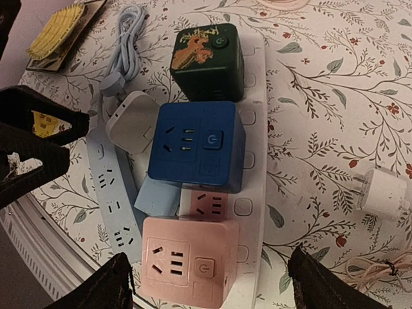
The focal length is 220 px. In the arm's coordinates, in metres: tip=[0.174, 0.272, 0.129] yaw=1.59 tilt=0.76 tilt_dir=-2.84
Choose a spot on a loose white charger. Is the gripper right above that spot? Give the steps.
Loose white charger: pixel (384, 193)
Going straight down, the gripper lands at: (223, 254)
Offset right in the image ≈ 0.141 m
Offset up in the image ≈ 0.028 m
Image right, in the arm's axes = (cos(yaw), sin(yaw)) = (cos(1.59), sin(1.59)) = (-0.019, 1.000)
Image up, in the arm's axes = (-sin(yaw), cos(yaw)) = (-1.000, -0.019)
Move = offset right × image right + offset up × image up = 0.141 × (-0.019, 1.000) + 0.028 × (-1.000, -0.019) = (-0.031, 0.140) m
Target = tip + move = (0.174, 0.272) + (-0.031, 0.140) = (0.143, 0.412) m
Length of the move = √((-0.031)² + 0.140²) = 0.143 m
Lined up (within 0.02 m)? 0.143 ≥ 0.02, so no
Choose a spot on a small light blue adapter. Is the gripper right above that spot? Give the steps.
Small light blue adapter: pixel (157, 196)
Going straight down, the gripper lands at: (223, 254)
Offset right in the image ≈ -0.077 m
Offset up in the image ≈ 0.043 m
Image right, in the arm's axes = (cos(yaw), sin(yaw)) = (cos(1.59), sin(1.59)) = (-0.019, 1.000)
Image up, in the arm's axes = (-sin(yaw), cos(yaw)) = (-1.000, -0.019)
Move = offset right × image right + offset up × image up = -0.077 × (-0.019, 1.000) + 0.043 × (-1.000, -0.019) = (-0.042, -0.078) m
Target = tip + move = (0.174, 0.272) + (-0.042, -0.078) = (0.132, 0.194) m
Length of the move = √((-0.042)² + (-0.078)²) = 0.089 m
Lined up (within 0.02 m)? 0.089 ≥ 0.02, so no
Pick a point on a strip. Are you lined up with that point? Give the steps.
Strip: pixel (252, 193)
Going straight down, the gripper lands at: (223, 254)
Offset right in the image ≈ 0.015 m
Offset up in the image ≈ 0.043 m
Image right, in the arm's axes = (cos(yaw), sin(yaw)) = (cos(1.59), sin(1.59)) = (-0.019, 1.000)
Image up, in the arm's axes = (-sin(yaw), cos(yaw)) = (-1.000, -0.019)
Move = offset right × image right + offset up × image up = 0.015 × (-0.019, 1.000) + 0.043 × (-1.000, -0.019) = (-0.043, 0.014) m
Target = tip + move = (0.174, 0.272) + (-0.043, 0.014) = (0.131, 0.286) m
Length of the move = √((-0.043)² + 0.014²) = 0.045 m
Lined up (within 0.02 m)? 0.045 ≥ 0.02, so no
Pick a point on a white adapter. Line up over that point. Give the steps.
White adapter: pixel (132, 120)
Going straight down, the gripper lands at: (223, 254)
Offset right in the image ≈ -0.103 m
Offset up in the image ≈ 0.123 m
Image right, in the arm's axes = (cos(yaw), sin(yaw)) = (cos(1.59), sin(1.59)) = (-0.019, 1.000)
Image up, in the arm's axes = (-sin(yaw), cos(yaw)) = (-1.000, -0.019)
Move = offset right × image right + offset up × image up = -0.103 × (-0.019, 1.000) + 0.123 × (-1.000, -0.019) = (-0.121, -0.105) m
Target = tip + move = (0.174, 0.272) + (-0.121, -0.105) = (0.053, 0.167) m
Length of the move = √((-0.121)² + (-0.105)²) = 0.160 m
Lined up before moving (within 0.02 m)? 0.160 ≥ 0.02, so no
